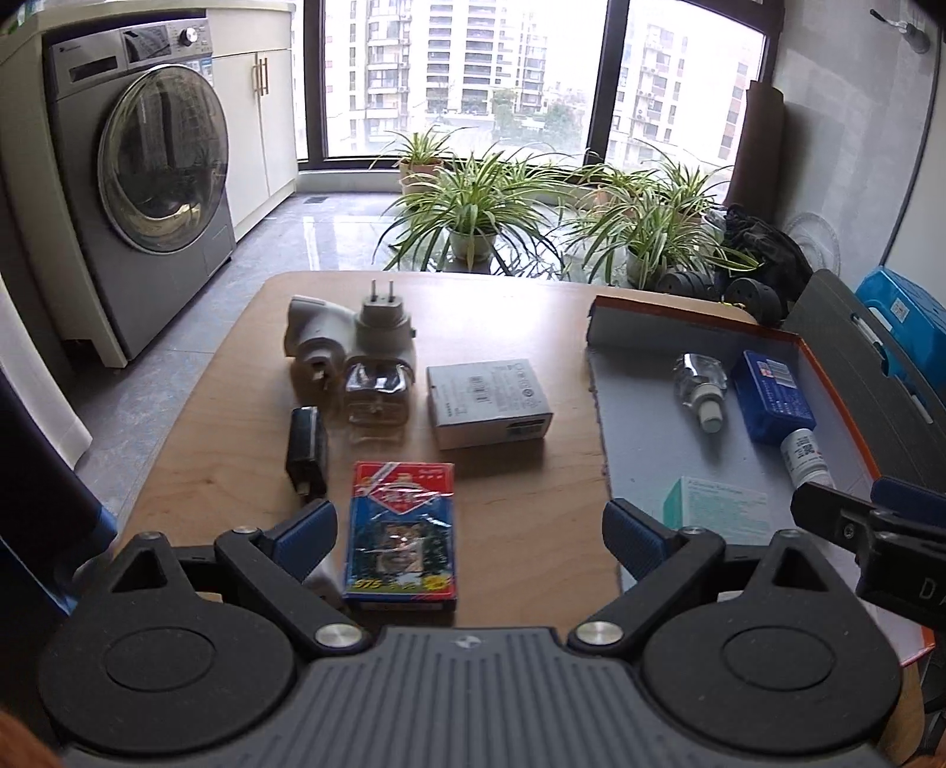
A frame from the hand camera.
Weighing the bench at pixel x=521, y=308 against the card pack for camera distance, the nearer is the card pack.
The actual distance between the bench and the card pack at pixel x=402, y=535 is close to 27 centimeters.
